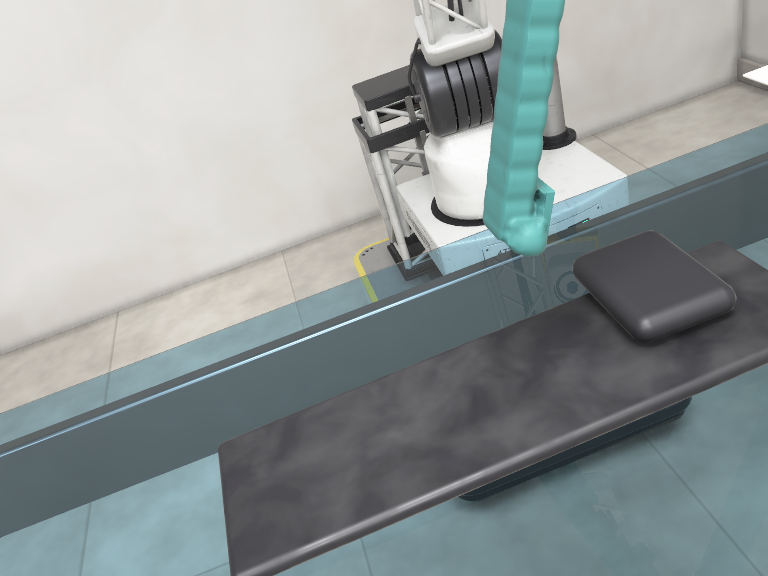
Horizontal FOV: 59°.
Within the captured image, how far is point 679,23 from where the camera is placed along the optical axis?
2.355 meters

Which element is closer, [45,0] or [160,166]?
[45,0]

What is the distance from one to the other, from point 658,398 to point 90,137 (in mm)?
2002

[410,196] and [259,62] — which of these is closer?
[410,196]

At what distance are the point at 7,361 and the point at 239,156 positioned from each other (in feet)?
3.420

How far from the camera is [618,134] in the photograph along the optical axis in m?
2.433

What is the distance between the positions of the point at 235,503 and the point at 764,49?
2549 millimetres

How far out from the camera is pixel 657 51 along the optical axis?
7.830 ft

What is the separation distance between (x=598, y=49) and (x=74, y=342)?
6.626 ft

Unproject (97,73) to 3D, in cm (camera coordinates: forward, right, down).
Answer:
(197.7, -82.8, -62.0)

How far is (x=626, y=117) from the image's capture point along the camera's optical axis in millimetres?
2487

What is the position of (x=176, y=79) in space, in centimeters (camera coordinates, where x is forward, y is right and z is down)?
(203.9, -61.8, -62.1)

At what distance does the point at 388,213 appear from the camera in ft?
5.229

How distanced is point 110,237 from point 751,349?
2115 millimetres

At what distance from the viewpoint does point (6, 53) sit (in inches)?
74.59

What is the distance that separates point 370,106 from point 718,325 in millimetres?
960

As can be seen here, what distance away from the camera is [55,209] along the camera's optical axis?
84.24 inches

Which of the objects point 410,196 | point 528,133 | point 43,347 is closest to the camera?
point 528,133

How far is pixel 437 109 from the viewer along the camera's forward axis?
1096mm

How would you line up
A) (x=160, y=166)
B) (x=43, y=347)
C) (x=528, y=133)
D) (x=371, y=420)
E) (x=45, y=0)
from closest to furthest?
(x=528, y=133) < (x=371, y=420) < (x=45, y=0) < (x=160, y=166) < (x=43, y=347)

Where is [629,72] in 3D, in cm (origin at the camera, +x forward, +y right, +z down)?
(240.0, 86.1, -75.6)

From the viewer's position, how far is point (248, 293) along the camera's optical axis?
222.7 centimetres

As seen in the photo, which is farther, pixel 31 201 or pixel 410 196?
pixel 31 201
